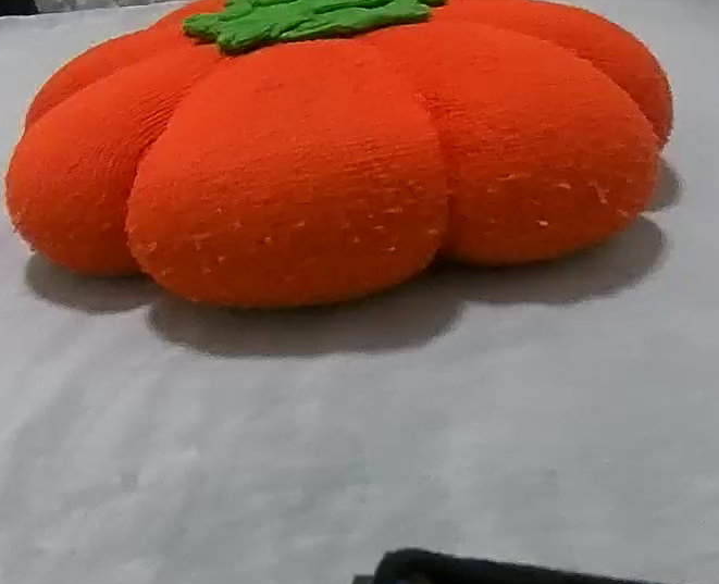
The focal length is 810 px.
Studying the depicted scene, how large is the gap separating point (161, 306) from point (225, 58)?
135mm

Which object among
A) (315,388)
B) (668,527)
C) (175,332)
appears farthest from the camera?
(175,332)

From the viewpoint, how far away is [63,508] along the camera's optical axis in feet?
0.869

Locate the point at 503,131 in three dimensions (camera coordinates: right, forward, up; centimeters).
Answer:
(6.1, 34.0, 7.0)

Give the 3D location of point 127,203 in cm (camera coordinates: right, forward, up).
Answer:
(-10.2, 35.0, 4.1)

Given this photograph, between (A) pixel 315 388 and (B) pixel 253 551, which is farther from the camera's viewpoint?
(A) pixel 315 388

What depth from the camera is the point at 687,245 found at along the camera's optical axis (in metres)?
0.398

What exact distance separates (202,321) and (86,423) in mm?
79

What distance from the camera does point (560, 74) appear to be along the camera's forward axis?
368mm

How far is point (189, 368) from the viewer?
1.096 ft

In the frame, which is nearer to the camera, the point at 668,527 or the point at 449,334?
the point at 668,527

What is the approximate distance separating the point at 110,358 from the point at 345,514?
14.7 centimetres

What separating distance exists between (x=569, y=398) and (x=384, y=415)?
0.229 feet

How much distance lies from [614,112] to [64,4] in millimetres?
2365

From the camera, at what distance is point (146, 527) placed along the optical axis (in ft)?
0.834

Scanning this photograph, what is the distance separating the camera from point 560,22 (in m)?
0.437

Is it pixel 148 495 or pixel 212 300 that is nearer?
pixel 148 495

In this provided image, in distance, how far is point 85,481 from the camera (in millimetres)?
277

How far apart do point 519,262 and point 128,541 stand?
22.8cm

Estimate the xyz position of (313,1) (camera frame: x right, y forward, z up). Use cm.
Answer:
(-2.9, 47.7, 17.9)

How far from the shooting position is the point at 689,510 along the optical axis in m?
0.239

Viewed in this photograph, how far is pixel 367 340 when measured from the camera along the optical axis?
13.43 inches

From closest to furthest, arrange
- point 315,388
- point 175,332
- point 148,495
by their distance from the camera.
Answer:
point 148,495 → point 315,388 → point 175,332
